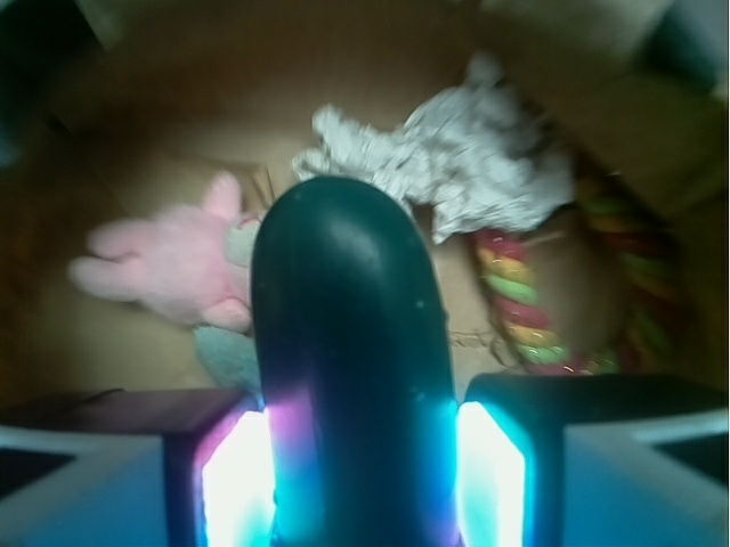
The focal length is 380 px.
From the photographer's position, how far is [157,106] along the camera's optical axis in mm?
142

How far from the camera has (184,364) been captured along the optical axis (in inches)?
5.78

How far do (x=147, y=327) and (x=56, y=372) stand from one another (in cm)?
4.0

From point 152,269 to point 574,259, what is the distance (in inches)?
6.56

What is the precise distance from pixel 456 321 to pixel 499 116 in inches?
3.28

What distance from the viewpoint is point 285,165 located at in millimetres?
151

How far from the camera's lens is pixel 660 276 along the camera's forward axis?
13.9 cm

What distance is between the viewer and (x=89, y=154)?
0.466 ft

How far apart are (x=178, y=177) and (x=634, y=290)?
0.633ft

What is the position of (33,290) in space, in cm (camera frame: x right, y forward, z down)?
(-12.1, 13.6, 0.4)

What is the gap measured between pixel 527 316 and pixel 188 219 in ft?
0.444

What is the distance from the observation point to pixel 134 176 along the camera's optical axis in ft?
0.481

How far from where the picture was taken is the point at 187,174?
14.9cm

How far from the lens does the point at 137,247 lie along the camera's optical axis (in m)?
0.123

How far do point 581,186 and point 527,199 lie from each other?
3.3 centimetres

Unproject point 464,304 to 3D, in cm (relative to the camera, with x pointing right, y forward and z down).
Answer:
(5.1, 16.3, 1.1)

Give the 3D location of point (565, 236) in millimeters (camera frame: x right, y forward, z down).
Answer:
(93, 158, -18)

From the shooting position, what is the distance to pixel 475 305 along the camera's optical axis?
0.534 ft
